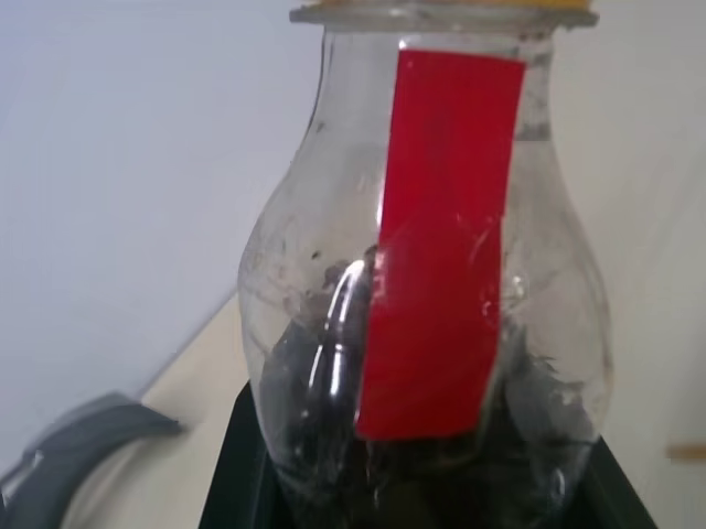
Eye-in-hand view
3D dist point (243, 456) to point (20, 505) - 40.4 cm
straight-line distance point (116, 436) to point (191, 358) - 18.3 cm
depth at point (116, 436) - 35.0 cm
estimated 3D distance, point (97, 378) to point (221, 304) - 15.6 cm
